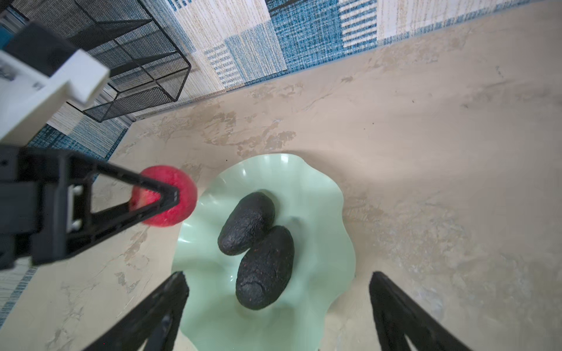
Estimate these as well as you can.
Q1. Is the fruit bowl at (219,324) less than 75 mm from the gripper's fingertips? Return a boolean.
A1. False

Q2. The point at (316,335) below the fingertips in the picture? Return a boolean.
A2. True.

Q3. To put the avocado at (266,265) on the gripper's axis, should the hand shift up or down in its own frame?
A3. The gripper should go down.

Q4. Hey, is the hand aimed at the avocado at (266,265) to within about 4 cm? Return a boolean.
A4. False

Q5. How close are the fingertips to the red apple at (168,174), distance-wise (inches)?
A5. It's 6 in.

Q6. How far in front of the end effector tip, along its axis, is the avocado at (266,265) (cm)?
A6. 9 cm.

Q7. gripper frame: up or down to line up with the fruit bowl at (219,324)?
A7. It's down in the gripper's frame.

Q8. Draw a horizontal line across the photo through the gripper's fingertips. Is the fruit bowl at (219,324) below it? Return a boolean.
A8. True.

